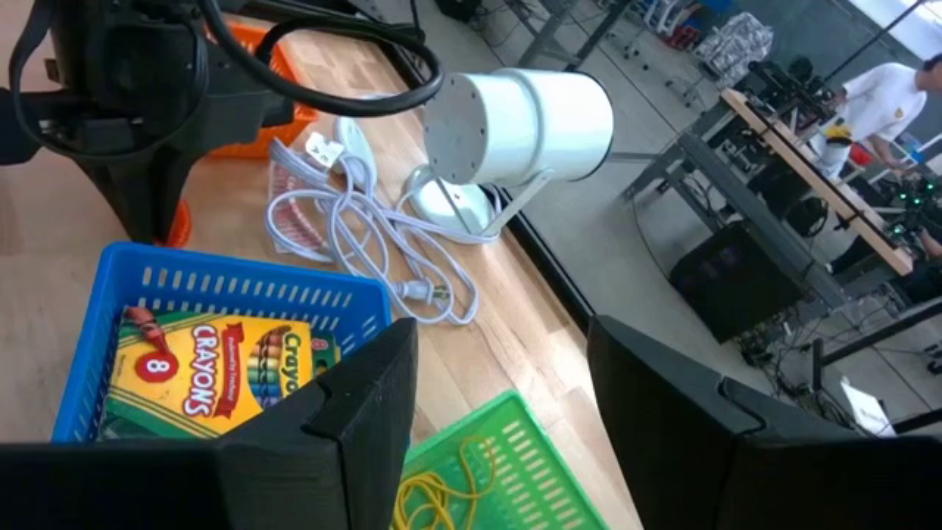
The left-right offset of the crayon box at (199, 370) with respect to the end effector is fifteen centimetres left.
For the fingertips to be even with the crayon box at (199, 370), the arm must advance eleven centimetres.
